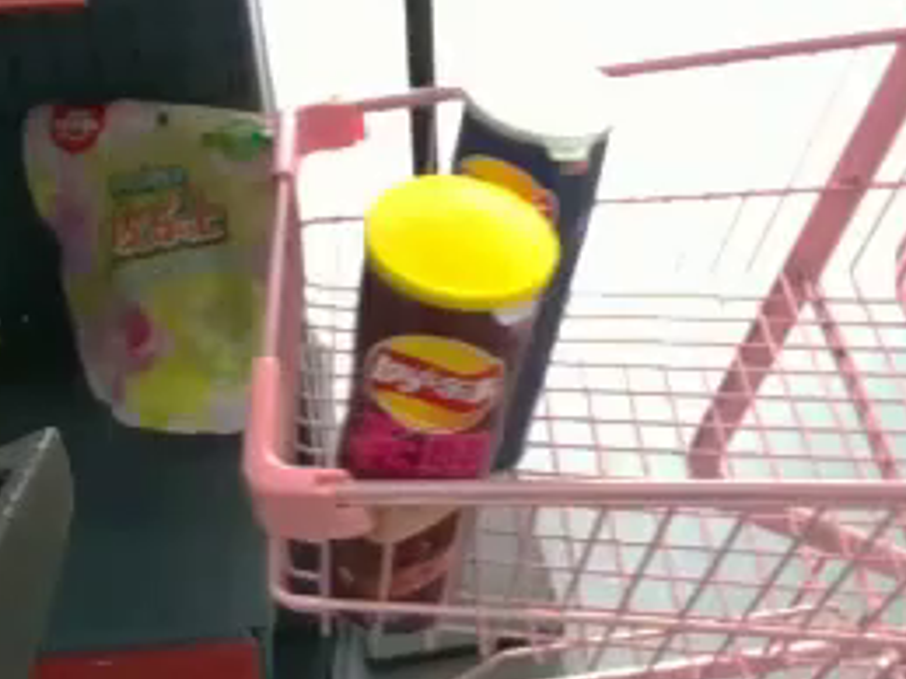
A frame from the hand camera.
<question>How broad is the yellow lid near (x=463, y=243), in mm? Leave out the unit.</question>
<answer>67</answer>
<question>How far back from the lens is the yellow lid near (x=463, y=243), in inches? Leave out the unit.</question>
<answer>15.5</answer>
